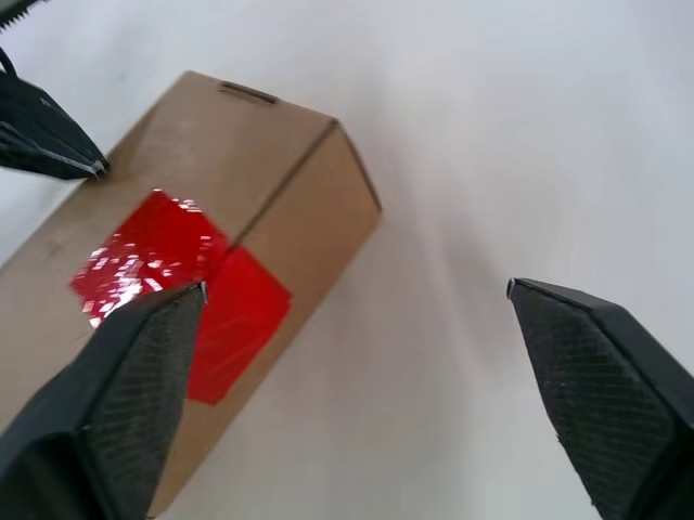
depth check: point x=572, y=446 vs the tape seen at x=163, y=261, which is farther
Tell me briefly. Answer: The tape seen at x=163, y=261 is deeper.
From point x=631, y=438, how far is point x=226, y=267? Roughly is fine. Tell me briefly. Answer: My estimate is 106 millimeters.
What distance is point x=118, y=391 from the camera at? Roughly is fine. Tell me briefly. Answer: Somewhere near 60 millimeters.
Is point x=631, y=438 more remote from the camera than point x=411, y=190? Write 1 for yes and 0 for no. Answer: 0
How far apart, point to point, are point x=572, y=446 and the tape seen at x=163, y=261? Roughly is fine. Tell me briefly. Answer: About 119 millimeters, straight-line.
